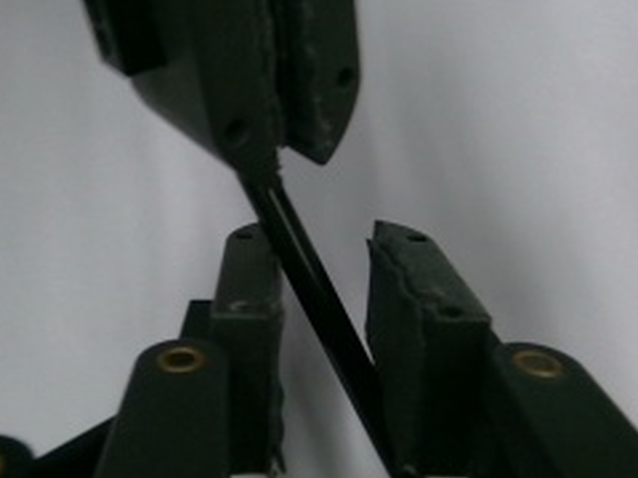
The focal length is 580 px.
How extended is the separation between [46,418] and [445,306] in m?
0.080

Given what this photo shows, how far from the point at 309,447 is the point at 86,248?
61 millimetres

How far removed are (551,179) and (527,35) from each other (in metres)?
0.045

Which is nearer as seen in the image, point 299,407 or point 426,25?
point 299,407

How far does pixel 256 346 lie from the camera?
64 millimetres

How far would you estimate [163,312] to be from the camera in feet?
0.383

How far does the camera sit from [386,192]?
138 millimetres

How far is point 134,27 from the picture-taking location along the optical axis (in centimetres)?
6.0

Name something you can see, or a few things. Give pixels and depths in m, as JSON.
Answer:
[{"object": "rod", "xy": [330, 317], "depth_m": 0.082}]

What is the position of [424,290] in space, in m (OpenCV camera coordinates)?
(0.012, 0.006, 0.070)

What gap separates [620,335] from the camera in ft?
0.456

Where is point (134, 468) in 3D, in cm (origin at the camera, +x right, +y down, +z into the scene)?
(-1.5, 1.9, 4.6)

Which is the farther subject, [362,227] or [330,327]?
[362,227]

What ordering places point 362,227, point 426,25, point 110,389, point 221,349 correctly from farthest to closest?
point 426,25, point 362,227, point 110,389, point 221,349

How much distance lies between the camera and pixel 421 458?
2.75 inches

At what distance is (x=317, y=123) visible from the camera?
0.071 meters

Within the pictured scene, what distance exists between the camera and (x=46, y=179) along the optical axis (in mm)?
121

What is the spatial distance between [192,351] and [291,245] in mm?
23
